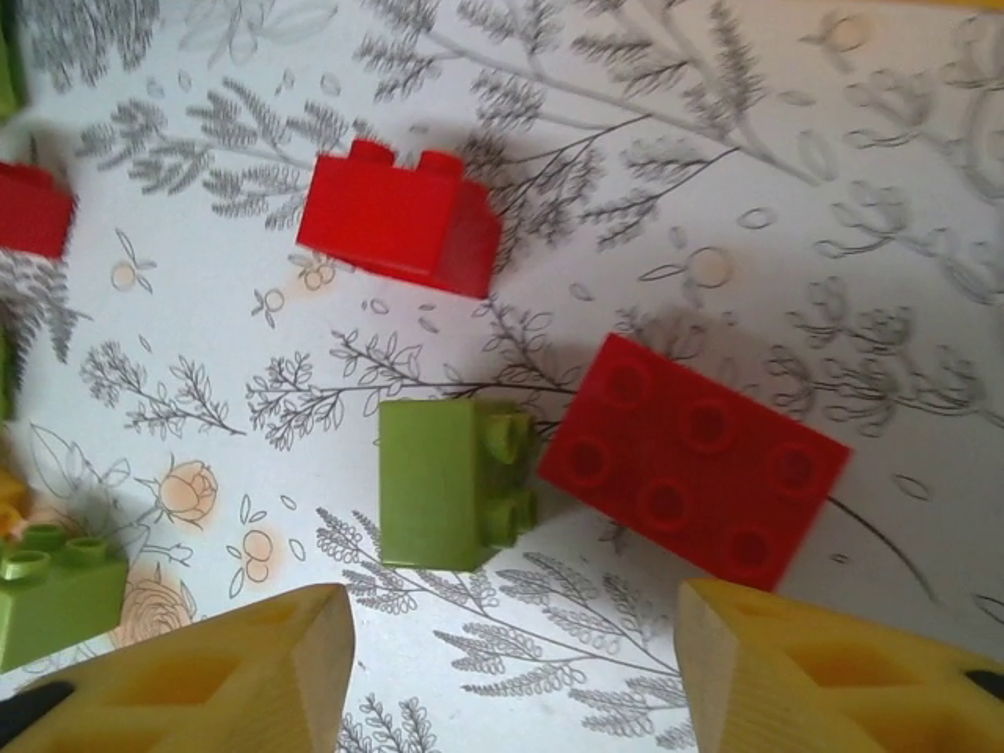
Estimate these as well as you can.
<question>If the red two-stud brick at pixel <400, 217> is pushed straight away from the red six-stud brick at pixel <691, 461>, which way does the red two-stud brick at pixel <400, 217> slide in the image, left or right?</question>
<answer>left</answer>
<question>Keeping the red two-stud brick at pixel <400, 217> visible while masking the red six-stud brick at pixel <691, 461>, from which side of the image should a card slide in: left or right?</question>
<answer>right</answer>
